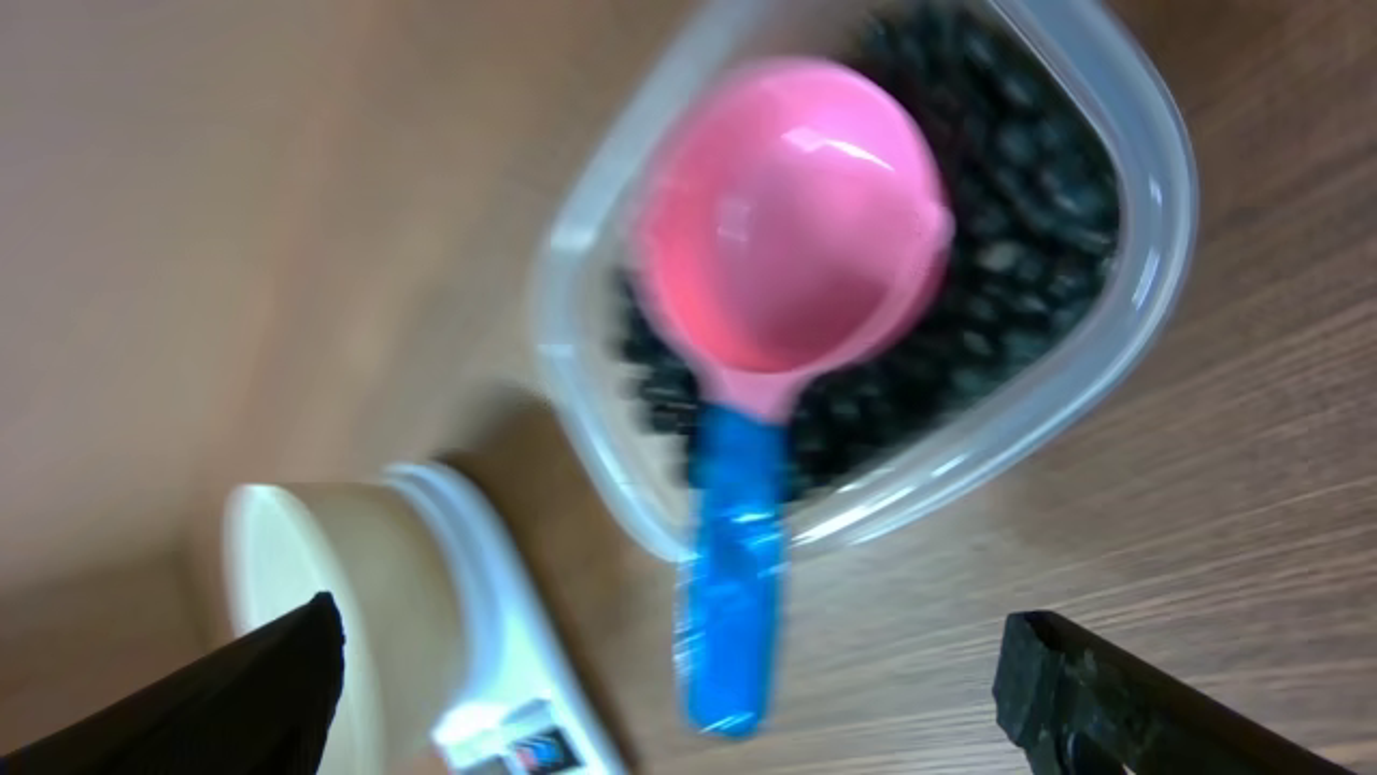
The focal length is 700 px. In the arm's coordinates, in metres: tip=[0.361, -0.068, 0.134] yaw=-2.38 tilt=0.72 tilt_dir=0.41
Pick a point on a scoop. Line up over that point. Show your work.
Scoop: pixel (790, 229)
Going straight down, the gripper lands at: (911, 491)
Error right in the picture ≈ -0.045 m
Error up in the picture ≈ 0.058 m
Picture right, in the arm's axes = (cos(yaw), sin(yaw)) = (cos(-2.38), sin(-2.38)) = (-0.724, -0.690)
Picture up, in the arm's axes = (-sin(yaw), cos(yaw)) = (0.690, -0.724)
Move = error right × picture right + error up × picture up = -0.045 × (-0.724, -0.690) + 0.058 × (0.690, -0.724) = (0.073, -0.011) m
Target = tip + move = (0.361, -0.068) + (0.073, -0.011) = (0.434, -0.079) m
Distance to move = √(0.073² + (-0.011)²) = 0.074 m
Lined up to begin with (within 0.02 m)? 0.074 ≥ 0.02, so no
